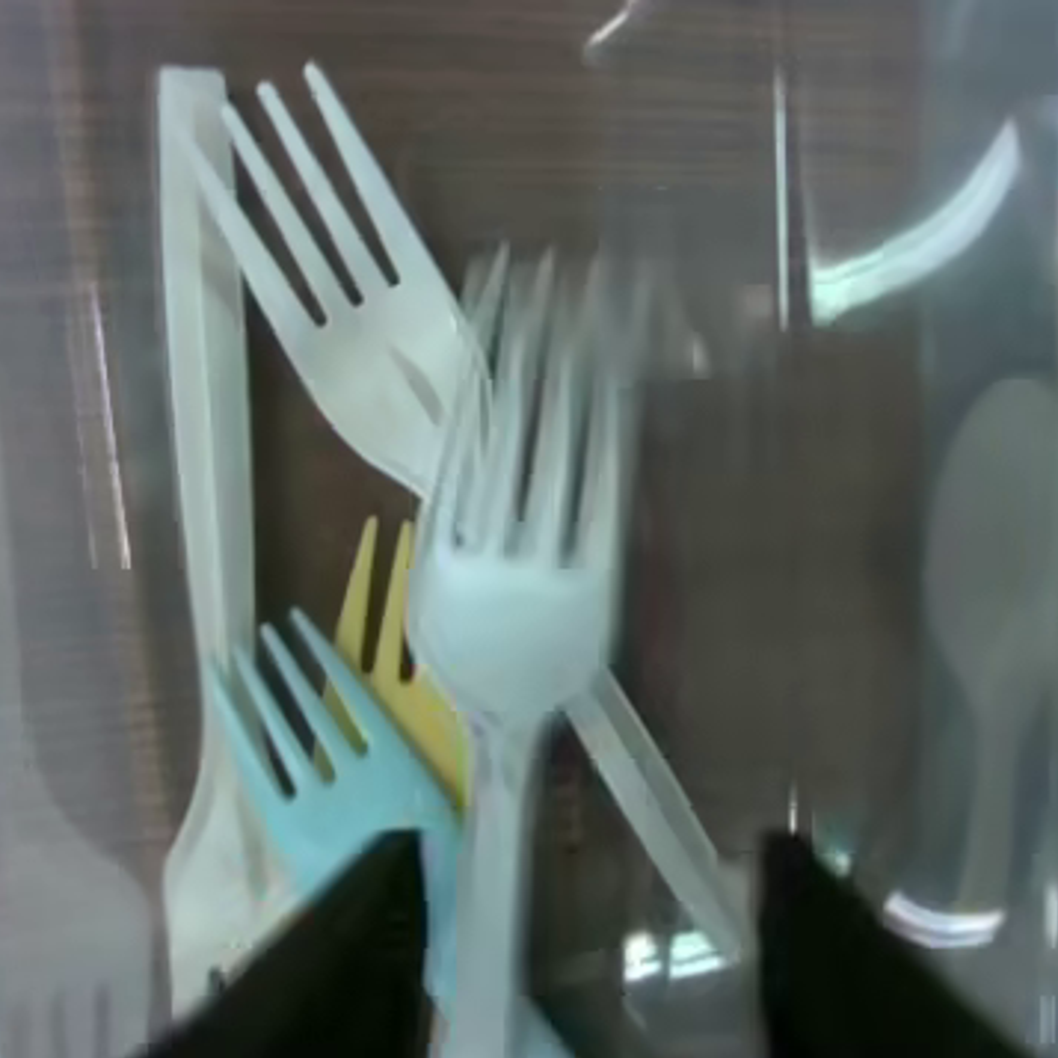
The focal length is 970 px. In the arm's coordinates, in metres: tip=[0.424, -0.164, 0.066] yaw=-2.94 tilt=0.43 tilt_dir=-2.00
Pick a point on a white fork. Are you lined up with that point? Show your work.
White fork: at (377, 345)
Going straight down, the gripper lands at: (497, 709)
Offset right in the image ≈ -0.017 m
Offset up in the image ≈ 0.057 m
Image right, in the arm's axes = (cos(yaw), sin(yaw)) = (cos(-2.94), sin(-2.94)) = (-0.980, -0.200)
Image up, in the arm's axes = (-sin(yaw), cos(yaw)) = (0.200, -0.980)
Move = offset right × image right + offset up × image up = -0.017 × (-0.980, -0.200) + 0.057 × (0.200, -0.980) = (0.028, -0.052) m
New position = tip + move = (0.424, -0.164) + (0.028, -0.052) = (0.452, -0.216) m
Distance to move = √(0.028² + (-0.052)²) = 0.059 m
Lined up (within 0.02 m)? 0.059 ≥ 0.02, so no
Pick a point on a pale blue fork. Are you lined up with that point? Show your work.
Pale blue fork: at (377, 798)
Going straight down, the gripper lands at: (497, 709)
Offset right in the image ≈ -0.019 m
Offset up in the image ≈ -0.013 m
Image right, in the arm's axes = (cos(yaw), sin(yaw)) = (cos(-2.94), sin(-2.94)) = (-0.980, -0.200)
Image up, in the arm's axes = (-sin(yaw), cos(yaw)) = (0.200, -0.980)
Move = offset right × image right + offset up × image up = -0.019 × (-0.980, -0.200) + (-0.013) × (0.200, -0.980) = (0.016, 0.017) m
New position = tip + move = (0.424, -0.164) + (0.016, 0.017) = (0.440, -0.147) m
Distance to move = √(0.016² + 0.017²) = 0.023 m
Lined up (within 0.02 m)? 0.023 ≥ 0.02, so no
